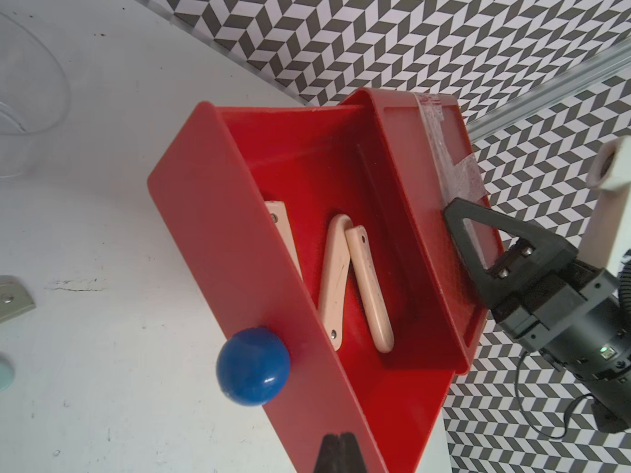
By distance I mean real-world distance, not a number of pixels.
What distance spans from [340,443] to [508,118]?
757 mm

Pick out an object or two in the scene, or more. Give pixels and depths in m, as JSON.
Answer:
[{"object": "glossy blue ball knob", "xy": [253, 366], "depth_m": 0.116}, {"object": "open top drawer", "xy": [221, 240], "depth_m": 0.132}]

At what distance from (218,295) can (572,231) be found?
0.694m

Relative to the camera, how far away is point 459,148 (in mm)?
316

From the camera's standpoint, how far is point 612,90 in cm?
55.2

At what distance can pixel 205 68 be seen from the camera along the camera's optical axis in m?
0.393

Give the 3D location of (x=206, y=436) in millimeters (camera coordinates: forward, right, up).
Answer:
(278, -105, -181)

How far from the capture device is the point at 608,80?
1.823 ft

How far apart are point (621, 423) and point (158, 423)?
0.359m

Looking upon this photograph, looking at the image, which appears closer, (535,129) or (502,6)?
(502,6)

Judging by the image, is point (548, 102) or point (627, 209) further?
point (548, 102)

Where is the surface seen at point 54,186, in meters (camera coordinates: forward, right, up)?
(0.246, -0.210, 0.037)

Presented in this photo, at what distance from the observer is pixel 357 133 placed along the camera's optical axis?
9.55 inches

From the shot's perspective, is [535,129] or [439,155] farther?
[535,129]

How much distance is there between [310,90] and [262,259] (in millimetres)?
484

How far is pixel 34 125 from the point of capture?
0.247m

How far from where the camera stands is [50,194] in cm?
24.3

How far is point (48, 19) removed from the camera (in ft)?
0.917
